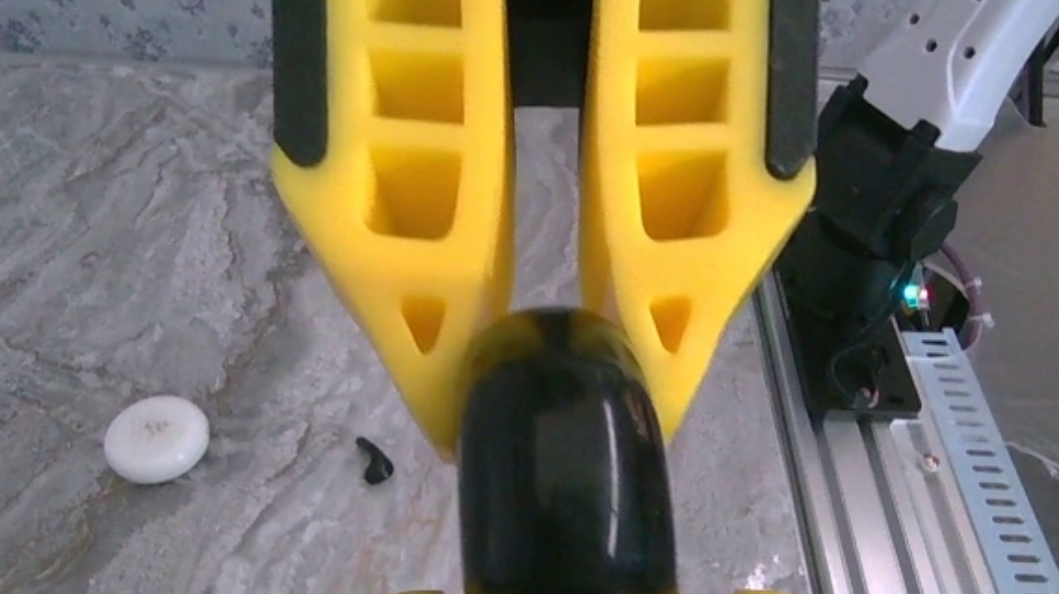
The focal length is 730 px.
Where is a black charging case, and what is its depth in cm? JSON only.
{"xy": [567, 526], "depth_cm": 6.1}
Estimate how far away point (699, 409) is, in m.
0.438
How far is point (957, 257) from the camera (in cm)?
52.9
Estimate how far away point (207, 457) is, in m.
0.390
